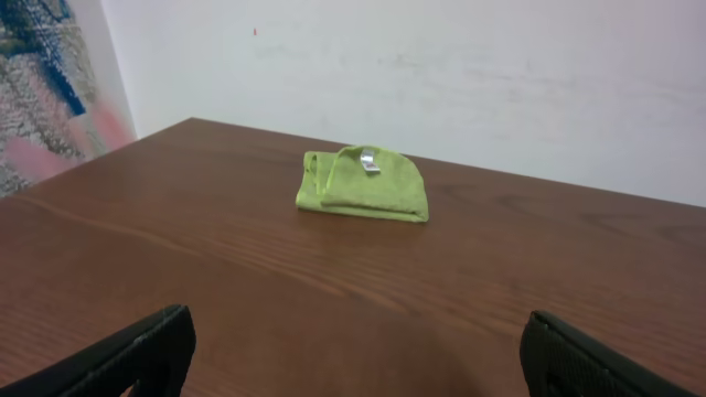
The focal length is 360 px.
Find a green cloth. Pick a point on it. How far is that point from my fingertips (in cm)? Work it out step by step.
Where the fingertips would meet: at (352, 325), depth: about 9.5 cm
Green cloth: at (346, 191), depth: about 45.6 cm
Ahead = object depth - fingertip depth = 45.6 - 9.5 = 36.1 cm
Right of the fingertips: about -1.1 cm
Down from the fingertips: about -4.3 cm
Straight-line distance = sqrt(ahead^2 + right^2 + down^2) = sqrt(36.1^2 + (-1.1)^2 + (-4.3)^2) = 36.4 cm
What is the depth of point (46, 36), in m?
0.668
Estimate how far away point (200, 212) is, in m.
0.447
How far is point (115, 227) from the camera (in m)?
0.411
